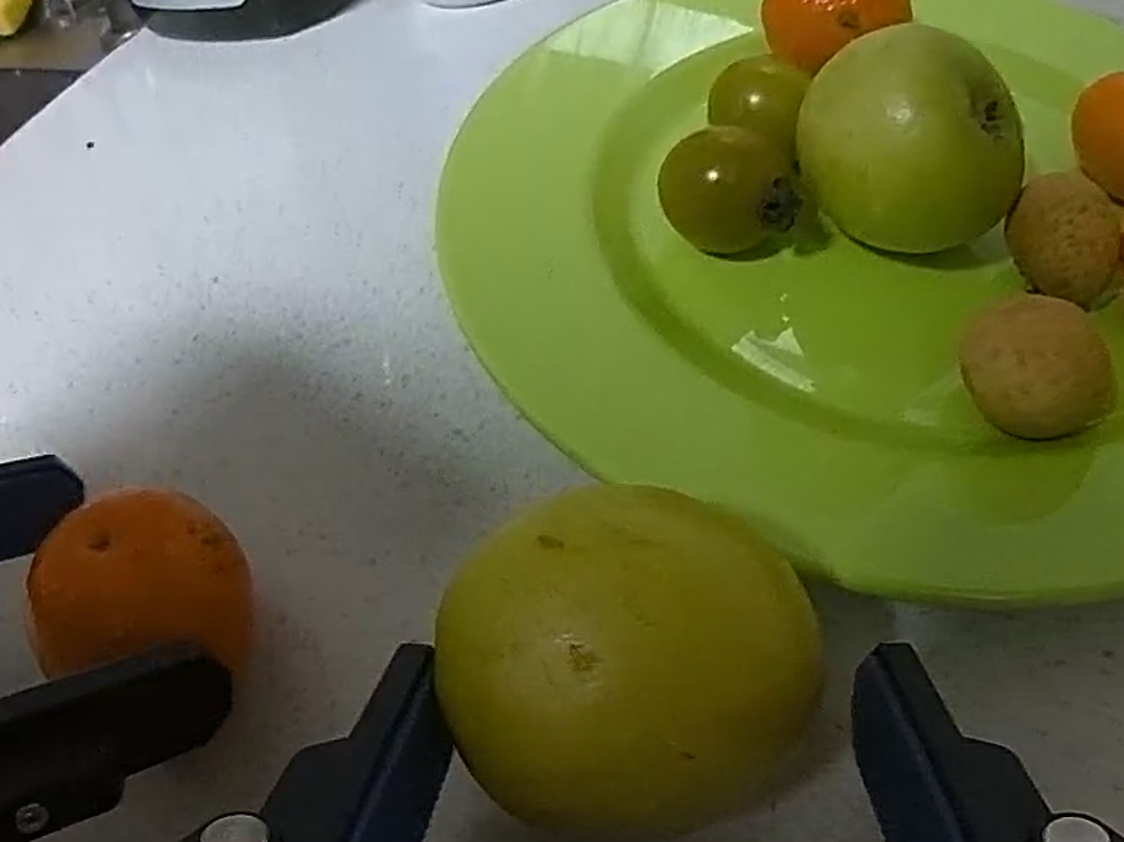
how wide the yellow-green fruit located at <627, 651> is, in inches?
1.8
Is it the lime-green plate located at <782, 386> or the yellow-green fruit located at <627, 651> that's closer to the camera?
yellow-green fruit
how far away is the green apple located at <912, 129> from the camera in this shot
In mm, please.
166
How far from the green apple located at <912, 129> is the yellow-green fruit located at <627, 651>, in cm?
12.1
